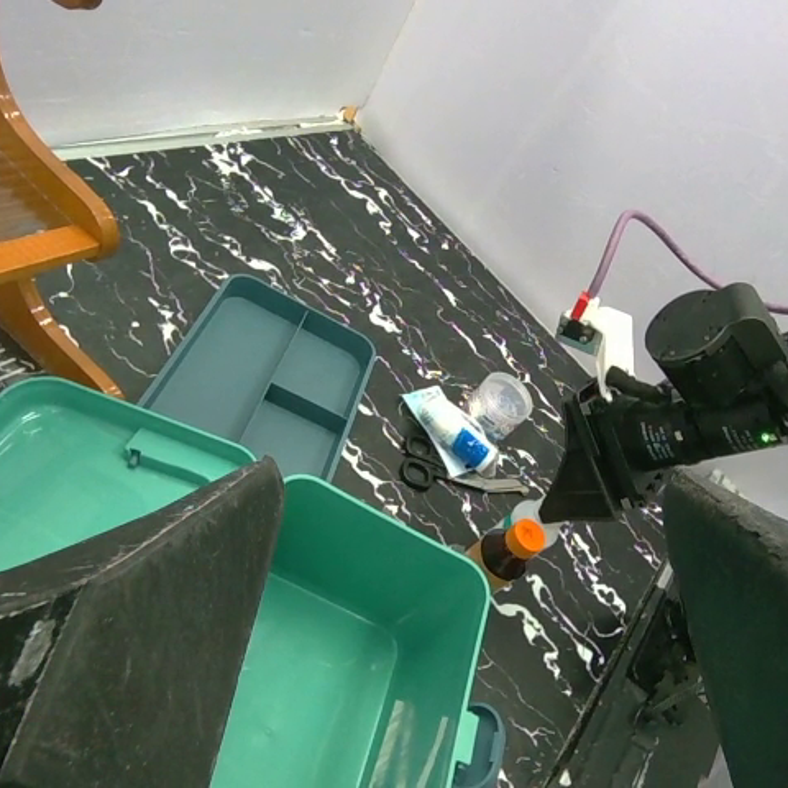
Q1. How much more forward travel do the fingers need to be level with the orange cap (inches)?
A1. 6.2

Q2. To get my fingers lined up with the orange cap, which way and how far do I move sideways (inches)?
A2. 1.6 to the right

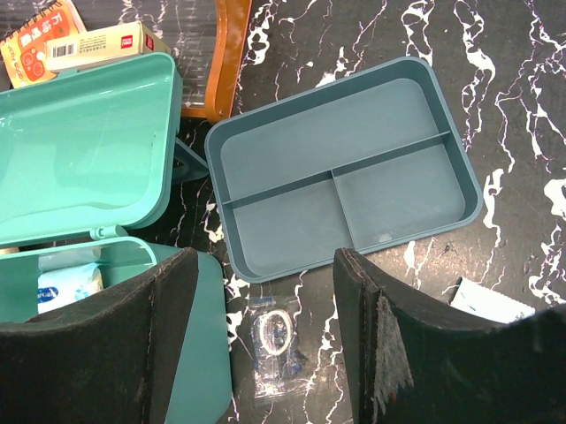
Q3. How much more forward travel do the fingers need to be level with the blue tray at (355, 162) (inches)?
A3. 5.8

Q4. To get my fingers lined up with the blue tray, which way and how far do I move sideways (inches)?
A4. 2.9 to the right

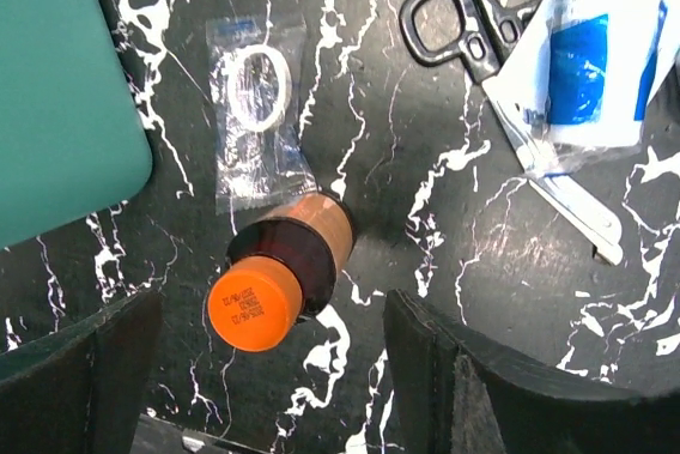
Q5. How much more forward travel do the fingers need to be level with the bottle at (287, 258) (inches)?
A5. 0.8

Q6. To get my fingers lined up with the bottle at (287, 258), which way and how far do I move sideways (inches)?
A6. 0.2 to the right

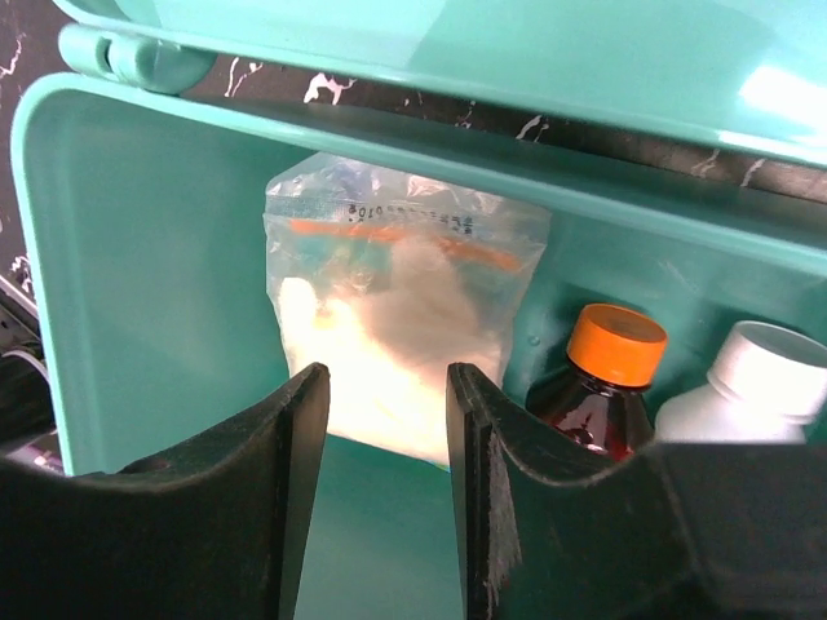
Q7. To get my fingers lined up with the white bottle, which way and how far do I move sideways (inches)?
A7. 4.3 to the right

